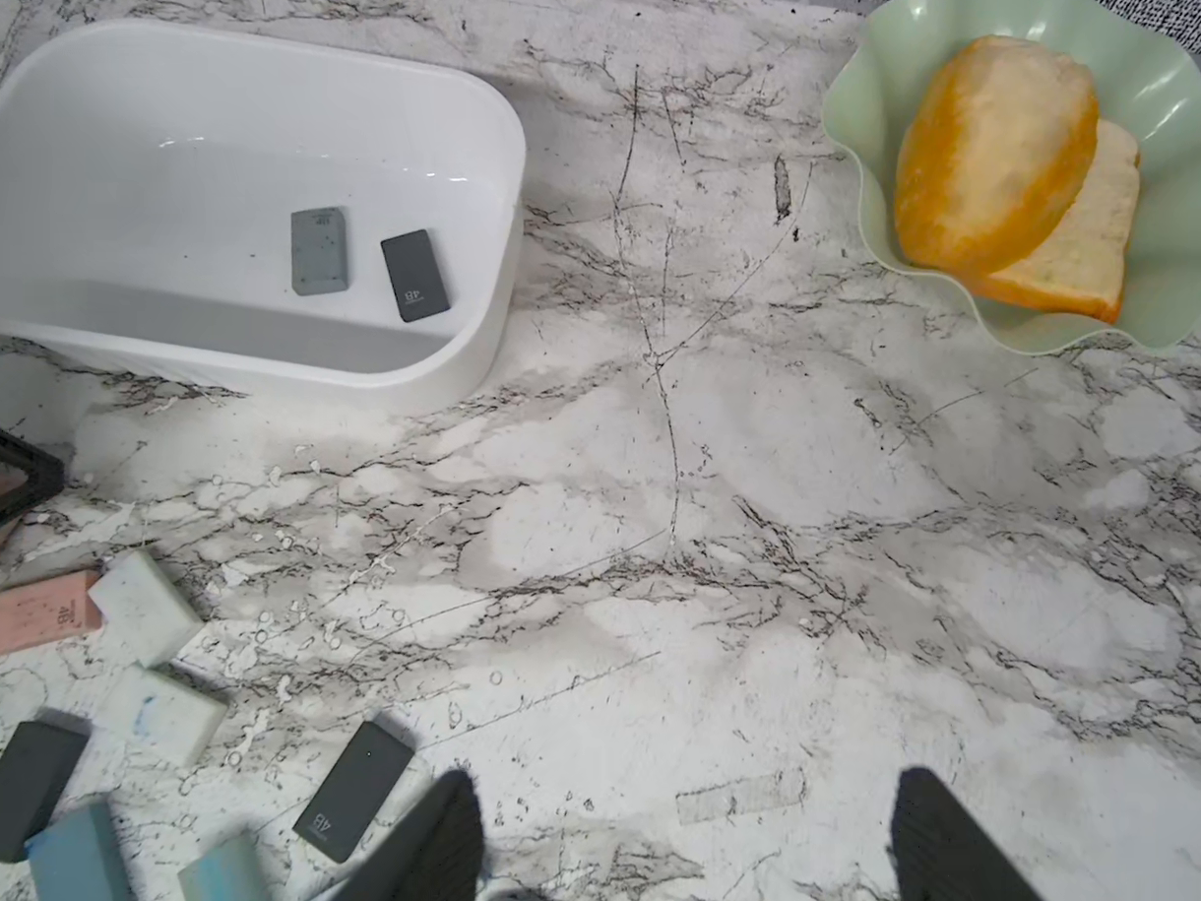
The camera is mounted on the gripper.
I'm about to grab the pale matte rectangular eraser at (150,615). How wide is it?
=> Approximately 0.041m
How far away does the pale matte rectangular eraser at (150,615) sit from the point where this was shot?
=> Approximately 0.293m
